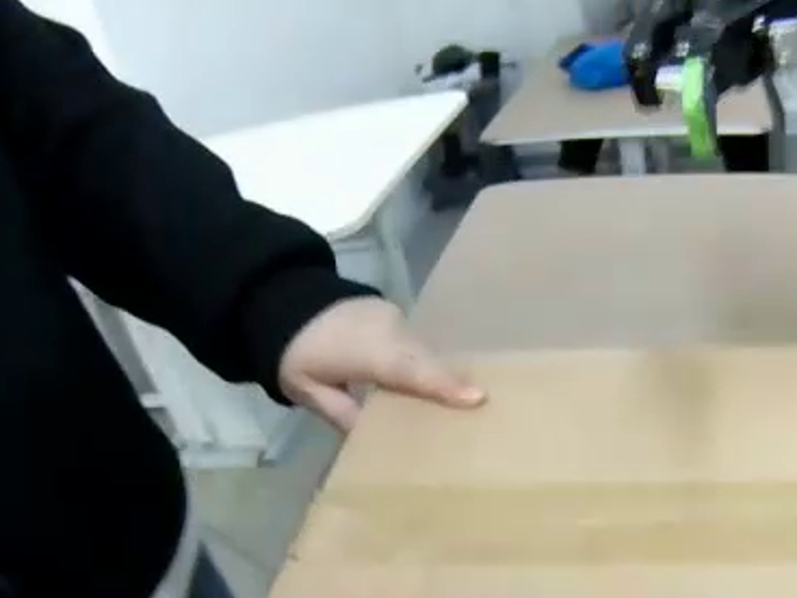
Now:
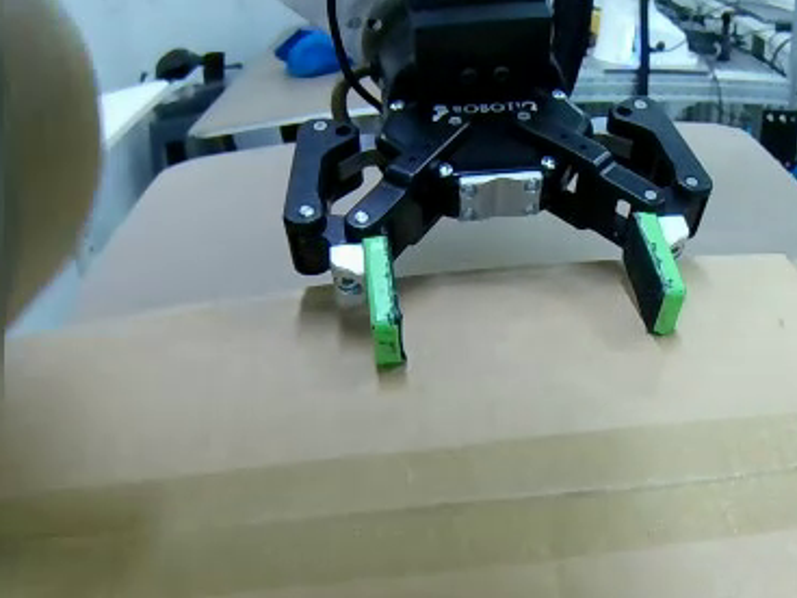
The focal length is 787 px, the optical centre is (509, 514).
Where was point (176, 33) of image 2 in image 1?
[450, 28]
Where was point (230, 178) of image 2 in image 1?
[546, 205]
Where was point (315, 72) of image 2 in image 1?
[598, 85]
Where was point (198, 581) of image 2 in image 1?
[613, 561]
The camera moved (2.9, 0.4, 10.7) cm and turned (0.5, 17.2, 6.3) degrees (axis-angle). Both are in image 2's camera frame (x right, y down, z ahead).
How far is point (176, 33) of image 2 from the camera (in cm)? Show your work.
In image 1: (450, 28)
Lens distortion: too large to triangulate
Depth by eye ≈ 242.2 cm
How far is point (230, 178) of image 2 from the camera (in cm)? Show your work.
In image 1: (546, 205)
Lens distortion: too large to triangulate
Depth by eye ≈ 66.0 cm
